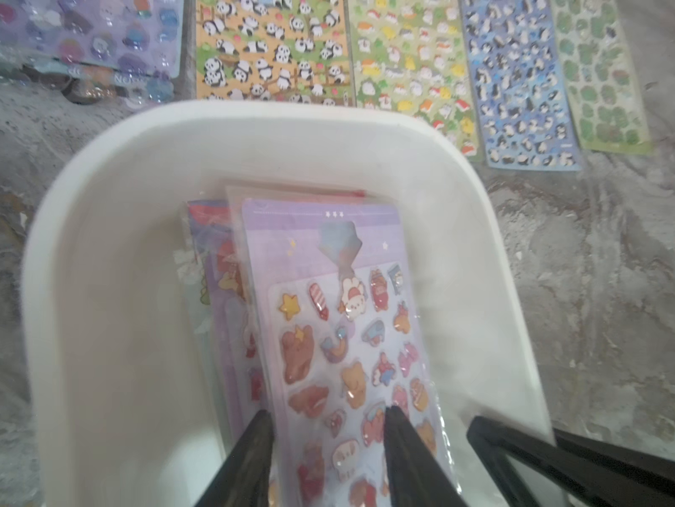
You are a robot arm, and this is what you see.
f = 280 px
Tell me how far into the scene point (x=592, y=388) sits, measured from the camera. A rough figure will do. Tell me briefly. The camera is 0.21 m from point (x=592, y=388).
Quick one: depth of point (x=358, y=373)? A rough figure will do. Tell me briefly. I'd say 0.12 m.
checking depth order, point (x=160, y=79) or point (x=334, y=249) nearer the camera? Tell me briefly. Point (x=334, y=249) is in front.
